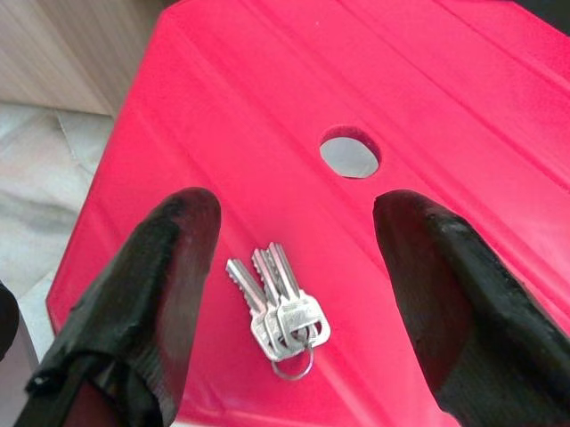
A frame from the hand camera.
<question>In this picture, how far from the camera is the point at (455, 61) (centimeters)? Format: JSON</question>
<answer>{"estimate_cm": 19.5}</answer>
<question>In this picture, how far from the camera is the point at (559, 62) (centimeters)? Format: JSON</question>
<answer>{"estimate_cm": 18.7}</answer>
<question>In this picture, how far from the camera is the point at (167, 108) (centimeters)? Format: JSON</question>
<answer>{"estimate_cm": 19.9}</answer>
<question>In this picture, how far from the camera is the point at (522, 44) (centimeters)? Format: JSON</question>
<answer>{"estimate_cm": 19.4}</answer>
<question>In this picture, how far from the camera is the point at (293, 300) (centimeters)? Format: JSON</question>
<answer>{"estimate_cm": 14.3}</answer>
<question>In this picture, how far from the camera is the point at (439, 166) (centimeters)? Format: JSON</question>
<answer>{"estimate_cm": 17.5}</answer>
